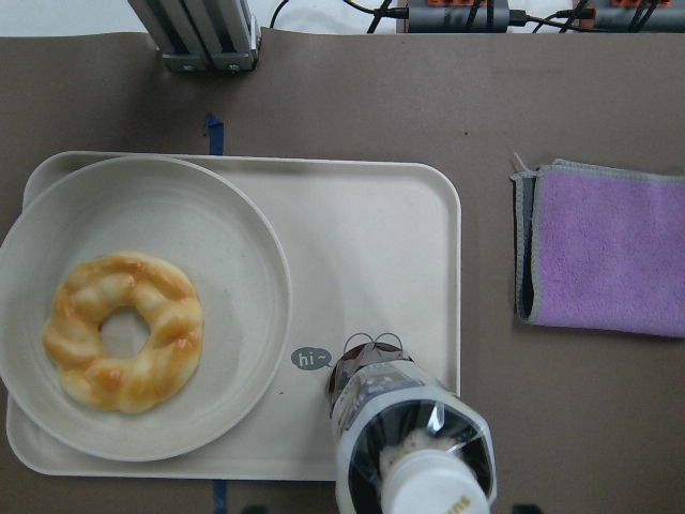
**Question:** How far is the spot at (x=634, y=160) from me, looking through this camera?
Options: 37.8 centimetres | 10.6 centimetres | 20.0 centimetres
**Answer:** 37.8 centimetres

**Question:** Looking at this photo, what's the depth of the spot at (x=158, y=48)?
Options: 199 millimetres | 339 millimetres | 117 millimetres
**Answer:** 339 millimetres

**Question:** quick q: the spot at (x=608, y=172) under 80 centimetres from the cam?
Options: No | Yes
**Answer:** Yes

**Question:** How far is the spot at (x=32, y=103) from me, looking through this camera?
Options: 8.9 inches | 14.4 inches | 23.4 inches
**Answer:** 14.4 inches

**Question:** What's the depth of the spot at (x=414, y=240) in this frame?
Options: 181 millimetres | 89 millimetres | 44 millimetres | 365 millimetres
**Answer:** 365 millimetres

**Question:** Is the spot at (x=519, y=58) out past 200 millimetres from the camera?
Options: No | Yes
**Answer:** Yes

